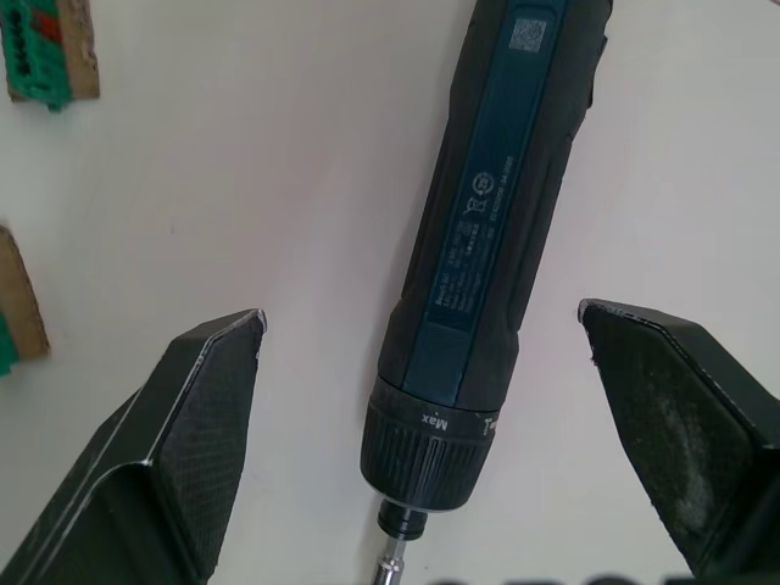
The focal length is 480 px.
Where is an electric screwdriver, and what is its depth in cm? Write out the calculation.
Position in the image: (488, 244)
Opposite edges: (414, 245), (534, 277)
Span in the image = sqrt((534 - 414)^2 + (277 - 245)^2) = 124 px
Real span: about 3.4 cm
Depth = focal length * real span / span in the image = 480 * 3.4 / 124 = 13.2 cm
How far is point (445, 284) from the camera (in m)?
0.128
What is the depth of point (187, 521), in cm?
6.5
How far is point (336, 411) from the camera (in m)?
0.157
